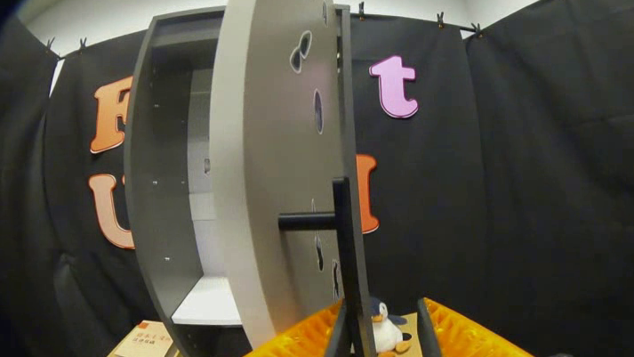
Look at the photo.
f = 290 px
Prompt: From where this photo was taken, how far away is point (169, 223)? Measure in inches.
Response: 21.2

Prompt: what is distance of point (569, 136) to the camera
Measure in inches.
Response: 24.9

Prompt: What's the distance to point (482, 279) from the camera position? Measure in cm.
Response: 96.8

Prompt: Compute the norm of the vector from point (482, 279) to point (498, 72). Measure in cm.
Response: 97.3

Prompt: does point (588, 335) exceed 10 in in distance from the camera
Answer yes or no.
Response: yes

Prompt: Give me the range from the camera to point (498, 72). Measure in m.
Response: 0.913

